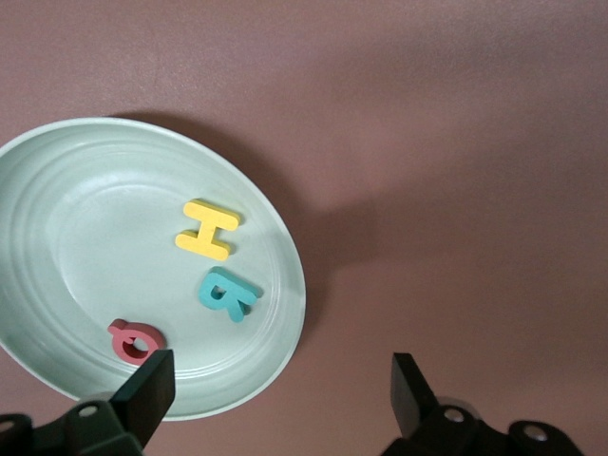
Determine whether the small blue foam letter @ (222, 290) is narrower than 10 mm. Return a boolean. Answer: false
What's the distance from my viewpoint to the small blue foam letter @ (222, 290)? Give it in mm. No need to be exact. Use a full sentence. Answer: The small blue foam letter @ (222, 290) has a depth from the camera of 234 mm.
